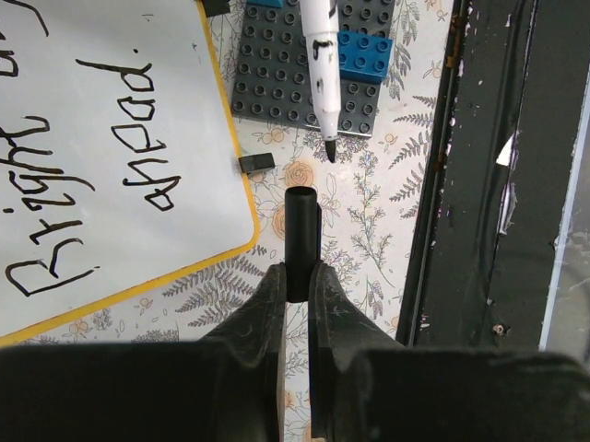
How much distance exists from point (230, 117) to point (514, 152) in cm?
26.0

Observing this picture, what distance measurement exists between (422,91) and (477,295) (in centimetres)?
19.9

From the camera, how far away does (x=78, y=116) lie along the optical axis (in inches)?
9.66

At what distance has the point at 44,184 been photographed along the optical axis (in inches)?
8.92

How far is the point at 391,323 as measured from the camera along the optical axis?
37.7 cm

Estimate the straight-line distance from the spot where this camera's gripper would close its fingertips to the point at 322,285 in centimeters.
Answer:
3.4

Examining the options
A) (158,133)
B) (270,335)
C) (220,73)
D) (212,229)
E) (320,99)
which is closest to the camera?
(270,335)

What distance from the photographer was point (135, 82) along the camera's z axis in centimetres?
27.7

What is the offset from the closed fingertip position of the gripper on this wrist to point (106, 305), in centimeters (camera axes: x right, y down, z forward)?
(-11.8, 3.1, 9.4)

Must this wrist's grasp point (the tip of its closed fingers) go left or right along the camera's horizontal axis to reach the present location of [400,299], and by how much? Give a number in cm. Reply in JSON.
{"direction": "right", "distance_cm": 9.8}

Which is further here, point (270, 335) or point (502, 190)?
point (502, 190)

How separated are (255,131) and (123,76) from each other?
12.2 cm

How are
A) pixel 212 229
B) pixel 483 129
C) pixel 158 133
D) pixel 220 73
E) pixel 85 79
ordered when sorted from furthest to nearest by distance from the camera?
pixel 483 129 > pixel 220 73 > pixel 212 229 > pixel 158 133 > pixel 85 79

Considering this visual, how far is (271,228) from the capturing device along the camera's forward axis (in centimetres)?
36.9

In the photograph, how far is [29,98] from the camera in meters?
0.227

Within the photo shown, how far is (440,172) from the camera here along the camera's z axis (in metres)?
0.365

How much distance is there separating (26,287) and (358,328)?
204 millimetres

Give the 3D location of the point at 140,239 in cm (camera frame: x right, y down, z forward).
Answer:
(-10.2, 1.2, 26.5)

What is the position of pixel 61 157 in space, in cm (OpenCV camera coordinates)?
(-13.6, -3.7, 23.5)

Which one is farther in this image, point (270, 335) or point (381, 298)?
point (381, 298)

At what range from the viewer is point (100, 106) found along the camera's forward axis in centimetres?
25.6

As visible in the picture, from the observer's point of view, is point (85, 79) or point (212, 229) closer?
point (85, 79)

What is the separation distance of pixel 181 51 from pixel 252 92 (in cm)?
6.7

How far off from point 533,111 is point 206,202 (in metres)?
0.304

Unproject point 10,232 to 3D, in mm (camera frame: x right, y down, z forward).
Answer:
(-150, 6, 212)

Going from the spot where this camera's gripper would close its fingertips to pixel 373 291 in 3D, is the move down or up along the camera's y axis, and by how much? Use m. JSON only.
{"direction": "down", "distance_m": 0.047}

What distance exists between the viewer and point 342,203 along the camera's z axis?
1.203ft
